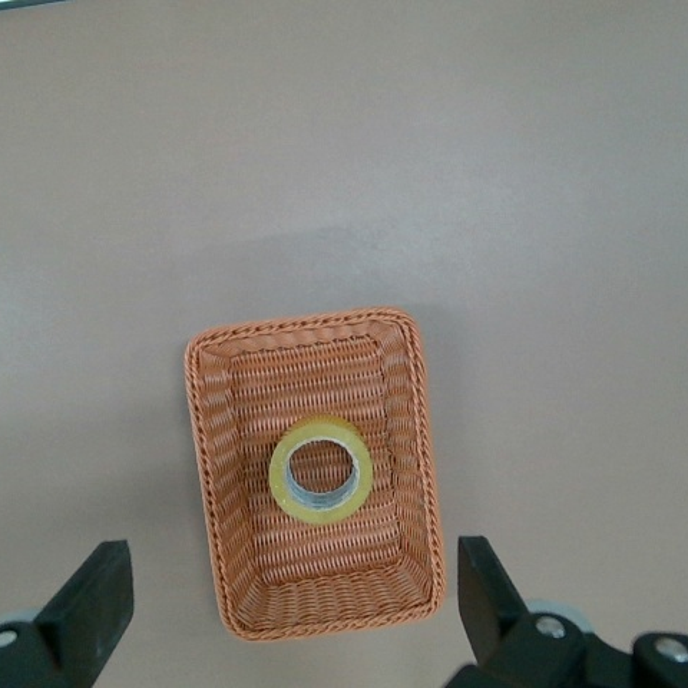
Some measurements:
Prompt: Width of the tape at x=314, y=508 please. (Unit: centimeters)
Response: 10.9 cm.

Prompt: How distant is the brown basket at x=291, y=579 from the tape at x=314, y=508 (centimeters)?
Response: 11.5 cm.

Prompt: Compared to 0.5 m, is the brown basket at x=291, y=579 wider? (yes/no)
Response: No.

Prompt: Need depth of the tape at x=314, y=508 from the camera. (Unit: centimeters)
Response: 60.4 cm.

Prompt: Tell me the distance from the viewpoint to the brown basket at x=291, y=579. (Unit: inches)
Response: 25.7 in.

